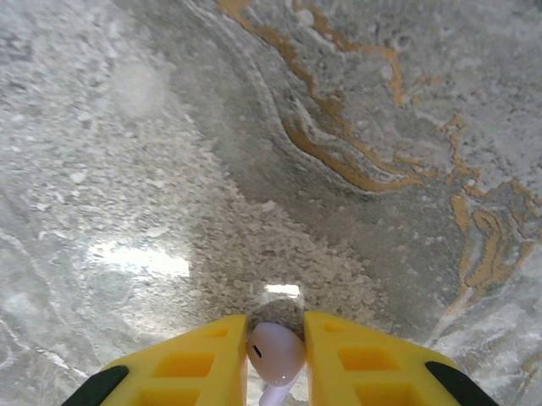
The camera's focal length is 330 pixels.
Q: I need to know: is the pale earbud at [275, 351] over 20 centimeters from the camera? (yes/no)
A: No
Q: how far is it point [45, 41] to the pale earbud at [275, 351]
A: Somewhere around 9.0 centimeters.
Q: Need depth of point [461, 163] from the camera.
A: The camera is 7.6 centimeters from point [461, 163].
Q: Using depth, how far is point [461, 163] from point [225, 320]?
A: Straight line: 6.9 centimeters.
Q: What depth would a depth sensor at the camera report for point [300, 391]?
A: Maybe 10.3 centimeters.
